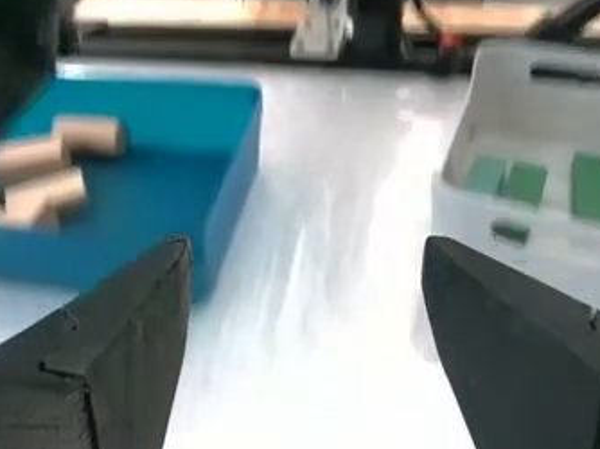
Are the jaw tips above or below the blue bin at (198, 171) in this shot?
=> below
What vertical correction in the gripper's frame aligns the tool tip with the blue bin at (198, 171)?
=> down by 12.1cm
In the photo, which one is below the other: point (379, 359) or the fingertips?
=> point (379, 359)
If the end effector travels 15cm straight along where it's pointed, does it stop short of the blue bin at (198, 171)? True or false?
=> true
